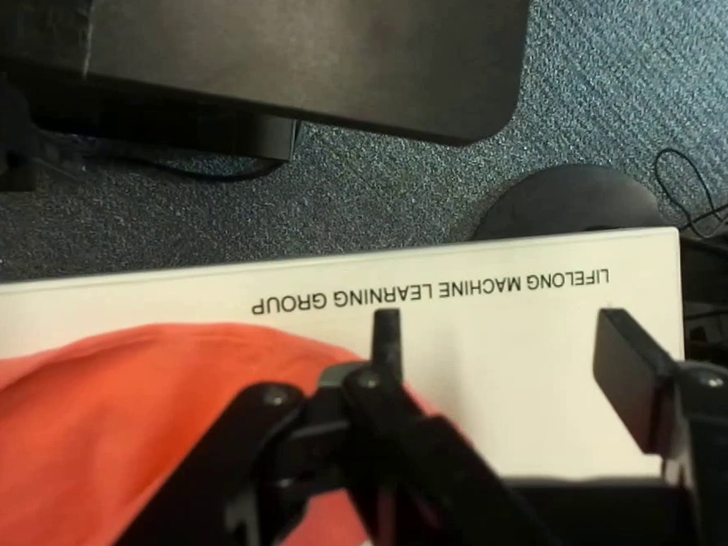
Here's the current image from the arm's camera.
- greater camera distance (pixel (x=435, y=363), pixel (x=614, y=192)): pixel (x=614, y=192)
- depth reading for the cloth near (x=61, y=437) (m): 0.225
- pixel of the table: (x=20, y=322)
